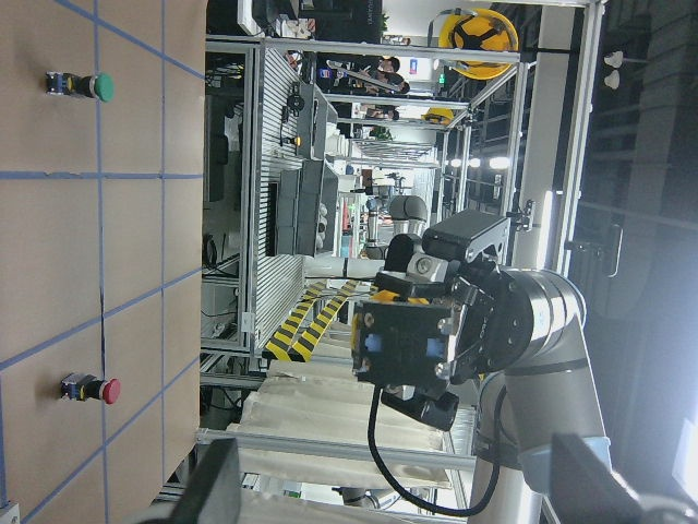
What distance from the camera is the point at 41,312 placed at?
720 millimetres

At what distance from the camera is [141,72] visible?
93.1cm

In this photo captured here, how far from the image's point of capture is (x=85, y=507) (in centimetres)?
88.4

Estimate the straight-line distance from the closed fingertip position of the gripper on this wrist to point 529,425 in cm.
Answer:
33.9

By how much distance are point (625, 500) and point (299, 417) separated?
1870 mm

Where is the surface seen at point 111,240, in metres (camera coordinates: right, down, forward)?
(-0.421, -0.041, 0.888)

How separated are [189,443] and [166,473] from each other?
14.0cm

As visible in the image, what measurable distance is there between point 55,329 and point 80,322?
2.60 inches

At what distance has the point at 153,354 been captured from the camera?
1.100 metres

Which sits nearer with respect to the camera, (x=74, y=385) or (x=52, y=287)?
(x=52, y=287)

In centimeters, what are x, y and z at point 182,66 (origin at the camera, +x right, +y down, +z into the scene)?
(-36.8, -43.1, 110.1)

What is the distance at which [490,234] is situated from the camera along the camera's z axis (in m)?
0.352

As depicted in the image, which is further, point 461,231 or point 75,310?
point 75,310

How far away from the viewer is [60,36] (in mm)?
701

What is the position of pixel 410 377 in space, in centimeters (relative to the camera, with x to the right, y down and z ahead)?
(3.5, 6.8, 30.4)

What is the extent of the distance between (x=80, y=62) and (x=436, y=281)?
2.288 feet

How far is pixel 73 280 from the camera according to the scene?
78.7 cm

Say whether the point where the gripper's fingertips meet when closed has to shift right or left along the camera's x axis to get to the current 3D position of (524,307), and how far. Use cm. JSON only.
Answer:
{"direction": "right", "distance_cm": 11.9}

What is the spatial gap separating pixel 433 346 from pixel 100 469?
87.5 cm

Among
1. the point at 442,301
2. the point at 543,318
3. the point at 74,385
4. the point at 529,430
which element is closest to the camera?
the point at 442,301

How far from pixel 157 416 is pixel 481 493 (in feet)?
2.759

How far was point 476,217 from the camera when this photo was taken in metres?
0.370

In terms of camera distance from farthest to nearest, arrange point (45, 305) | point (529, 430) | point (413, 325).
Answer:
point (45, 305), point (529, 430), point (413, 325)

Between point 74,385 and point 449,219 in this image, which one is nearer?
point 449,219

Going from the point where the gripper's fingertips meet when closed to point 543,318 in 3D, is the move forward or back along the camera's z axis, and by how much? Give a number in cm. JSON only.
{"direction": "forward", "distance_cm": 24.4}

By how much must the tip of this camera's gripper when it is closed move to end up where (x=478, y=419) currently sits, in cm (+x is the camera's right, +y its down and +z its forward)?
(13.6, 12.5, 43.4)

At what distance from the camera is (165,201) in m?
1.085
